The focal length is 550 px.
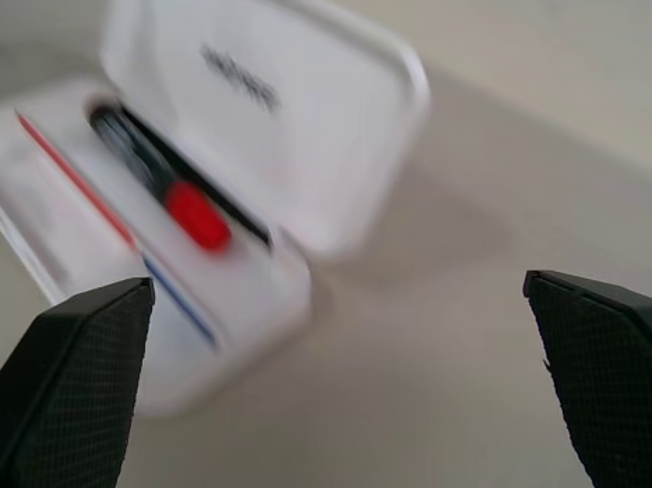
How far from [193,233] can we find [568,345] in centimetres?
18.2

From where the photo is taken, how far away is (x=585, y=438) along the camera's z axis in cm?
8.4

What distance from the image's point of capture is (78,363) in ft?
0.222

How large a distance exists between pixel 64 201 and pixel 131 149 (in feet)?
0.133

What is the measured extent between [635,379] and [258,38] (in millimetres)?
191

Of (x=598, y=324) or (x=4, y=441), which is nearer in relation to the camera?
(x=4, y=441)

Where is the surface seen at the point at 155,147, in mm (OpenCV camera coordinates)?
(-85, -48, 269)

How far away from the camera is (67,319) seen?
0.239 ft

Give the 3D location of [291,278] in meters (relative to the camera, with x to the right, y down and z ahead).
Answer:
(-0.016, 0.015, 0.241)

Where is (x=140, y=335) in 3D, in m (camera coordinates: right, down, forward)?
(-0.032, 0.016, 0.094)

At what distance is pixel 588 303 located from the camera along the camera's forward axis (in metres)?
0.083

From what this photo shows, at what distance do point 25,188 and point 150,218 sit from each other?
0.065 metres

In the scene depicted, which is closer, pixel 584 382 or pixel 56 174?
pixel 584 382

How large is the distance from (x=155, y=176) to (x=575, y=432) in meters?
0.218

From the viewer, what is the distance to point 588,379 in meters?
0.083

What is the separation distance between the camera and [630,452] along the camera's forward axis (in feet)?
0.243

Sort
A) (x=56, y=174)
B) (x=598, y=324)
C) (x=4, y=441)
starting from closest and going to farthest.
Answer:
(x=4, y=441) < (x=598, y=324) < (x=56, y=174)

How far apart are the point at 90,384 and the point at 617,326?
0.232ft

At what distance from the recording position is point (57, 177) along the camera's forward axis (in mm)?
264

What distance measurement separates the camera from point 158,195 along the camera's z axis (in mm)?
258

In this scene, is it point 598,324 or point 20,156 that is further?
point 20,156

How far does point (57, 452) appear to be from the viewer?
0.061 m

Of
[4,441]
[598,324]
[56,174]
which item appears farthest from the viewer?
[56,174]
